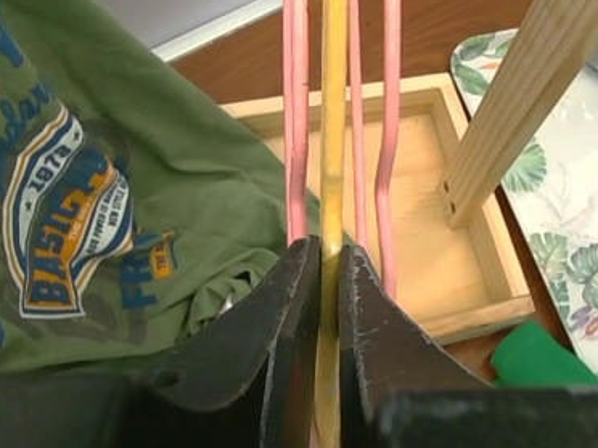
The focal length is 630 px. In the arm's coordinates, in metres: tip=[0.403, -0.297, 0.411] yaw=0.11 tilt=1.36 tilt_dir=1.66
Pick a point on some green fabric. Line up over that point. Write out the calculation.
Green fabric: at (55, 207)
Going straight down, the gripper lands at: (296, 428)
Error right in the image ≈ -0.163 m
Error up in the image ≈ 0.113 m
Image right, in the arm's axes = (cos(yaw), sin(yaw)) = (cos(0.11), sin(0.11)) = (0.994, 0.110)
Image up, in the arm's axes = (-sin(yaw), cos(yaw)) = (-0.110, 0.994)
Move = error right * image right + error up * image up = -0.163 * (0.994, 0.110) + 0.113 * (-0.110, 0.994) = (-0.174, 0.094) m
Goal = tip + move = (0.403, -0.297) + (-0.174, 0.094) = (0.229, -0.203) m
Length of the move = sqrt((-0.174)^2 + 0.094^2) = 0.198 m
Lined up to begin with (within 0.02 m)? 0.198 >= 0.02, so no
